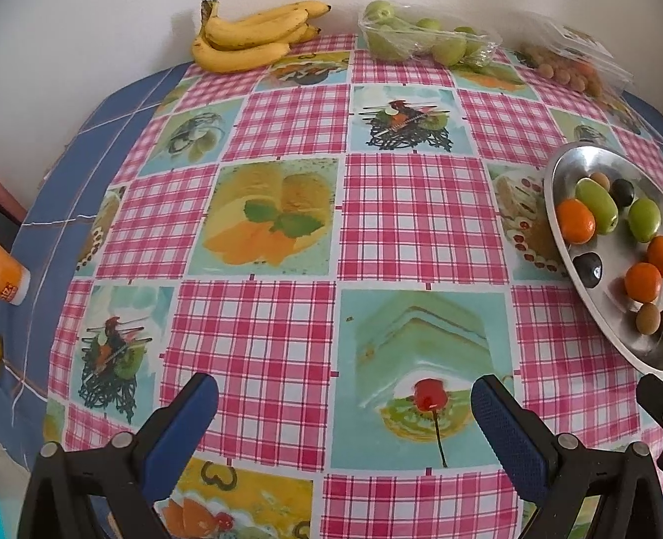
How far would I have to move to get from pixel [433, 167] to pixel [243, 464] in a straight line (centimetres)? It comes to 26.9 centimetres.
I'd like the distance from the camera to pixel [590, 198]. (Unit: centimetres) Around 18.5 centimetres.
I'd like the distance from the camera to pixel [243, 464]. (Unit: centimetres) Looks like 15.8 centimetres.
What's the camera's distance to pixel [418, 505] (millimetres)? Depth: 133 millimetres.
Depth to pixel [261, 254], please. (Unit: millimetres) About 225 millimetres.
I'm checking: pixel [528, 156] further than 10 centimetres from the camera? Yes.
